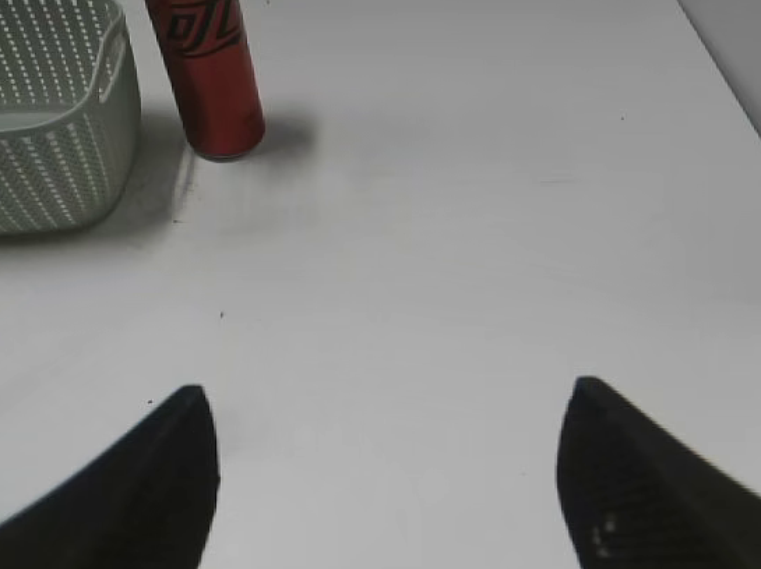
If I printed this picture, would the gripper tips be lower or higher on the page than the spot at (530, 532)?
The gripper tips are higher in the picture.
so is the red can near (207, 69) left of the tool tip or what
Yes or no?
Yes
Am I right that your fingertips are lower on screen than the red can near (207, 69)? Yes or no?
Yes.
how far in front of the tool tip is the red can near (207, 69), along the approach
0.394 m more.
